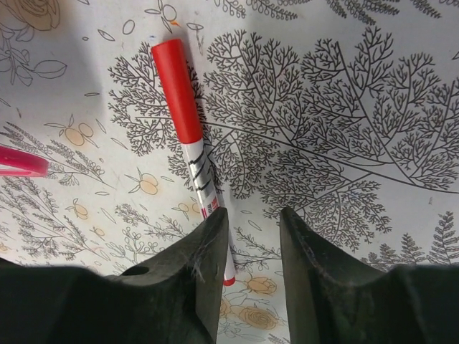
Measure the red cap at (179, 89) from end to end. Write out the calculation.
Real size ≈ 4.2 cm
Edge pixels: (165, 42), (195, 141)
Size in pixels = sqrt((195 - 165)^2 + (141 - 42)^2) = 103 px
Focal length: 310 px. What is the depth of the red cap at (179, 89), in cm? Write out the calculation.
Depth = focal length * real size / size in pixels = 310 * 4.2 / 103 = 12.6 cm
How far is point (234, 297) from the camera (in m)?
0.212
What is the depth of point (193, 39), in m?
0.119
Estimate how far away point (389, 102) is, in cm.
11.2
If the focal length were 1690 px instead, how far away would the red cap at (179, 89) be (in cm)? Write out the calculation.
Depth = focal length * real size / size in pixels = 1690 * 4.2 / 103 = 68.9 cm
